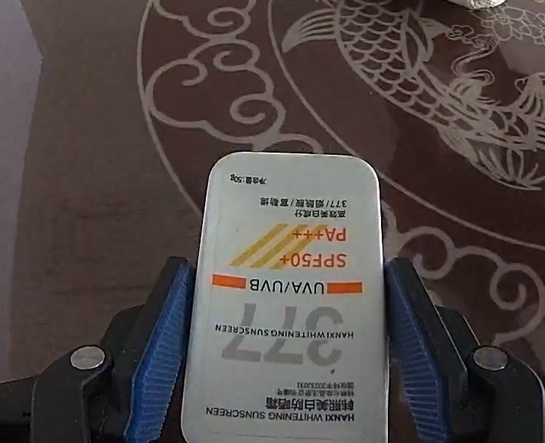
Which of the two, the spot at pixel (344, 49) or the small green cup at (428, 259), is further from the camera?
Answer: Small green cup not found
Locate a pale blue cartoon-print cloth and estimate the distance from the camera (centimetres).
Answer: Can't see any pale blue cartoon-print cloth
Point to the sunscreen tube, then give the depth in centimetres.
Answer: (289, 307), 11 cm
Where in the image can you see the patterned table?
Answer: (87, 53)
